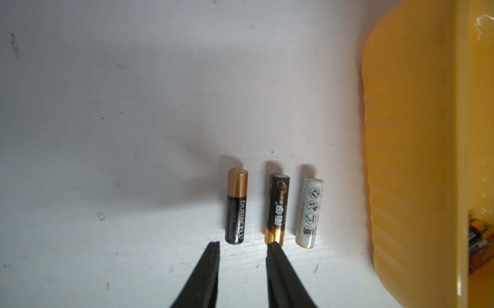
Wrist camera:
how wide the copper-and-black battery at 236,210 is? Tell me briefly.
I'd say 1.3 centimetres.
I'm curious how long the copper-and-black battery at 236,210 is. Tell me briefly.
around 5.1 centimetres
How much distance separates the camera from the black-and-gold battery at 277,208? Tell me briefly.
It's about 12.3 centimetres away.
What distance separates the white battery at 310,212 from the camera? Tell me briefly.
Maybe 12.7 centimetres.
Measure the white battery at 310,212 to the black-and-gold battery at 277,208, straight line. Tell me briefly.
~2.5 centimetres
